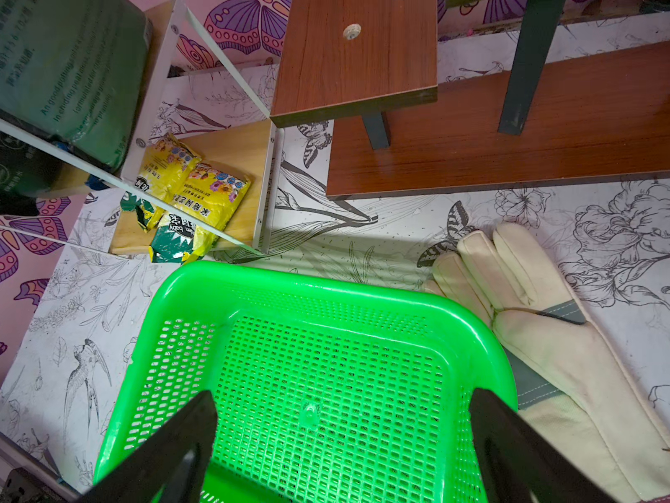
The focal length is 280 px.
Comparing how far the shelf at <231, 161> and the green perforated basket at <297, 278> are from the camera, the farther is the shelf.
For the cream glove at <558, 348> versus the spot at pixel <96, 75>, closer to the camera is the spot at pixel <96, 75>.
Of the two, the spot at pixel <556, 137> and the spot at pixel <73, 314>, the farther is the spot at pixel <73, 314>.
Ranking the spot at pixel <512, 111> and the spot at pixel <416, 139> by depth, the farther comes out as the spot at pixel <416, 139>.
